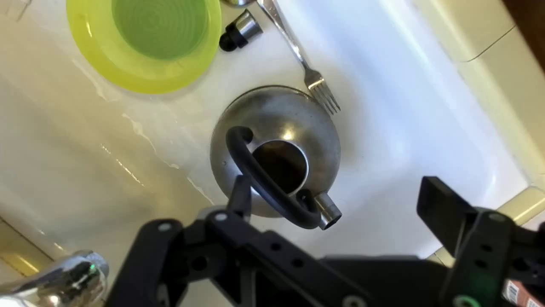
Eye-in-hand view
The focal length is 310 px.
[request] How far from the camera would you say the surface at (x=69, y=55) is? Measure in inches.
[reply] 17.9 in
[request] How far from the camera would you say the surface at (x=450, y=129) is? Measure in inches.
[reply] 14.9 in
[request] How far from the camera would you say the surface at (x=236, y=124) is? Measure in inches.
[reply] 15.9 in
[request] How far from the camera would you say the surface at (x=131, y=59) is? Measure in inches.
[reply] 16.1 in
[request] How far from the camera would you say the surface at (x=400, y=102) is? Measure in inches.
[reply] 18.8 in
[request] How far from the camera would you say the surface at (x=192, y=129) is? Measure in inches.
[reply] 19.4 in
